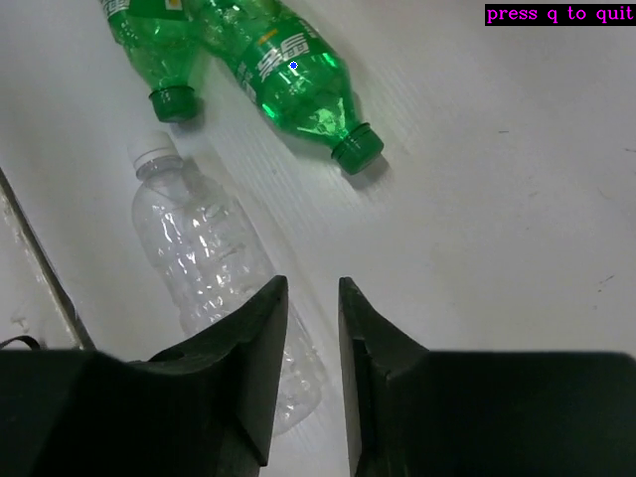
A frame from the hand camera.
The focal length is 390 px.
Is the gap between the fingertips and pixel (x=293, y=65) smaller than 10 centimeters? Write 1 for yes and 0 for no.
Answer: 0
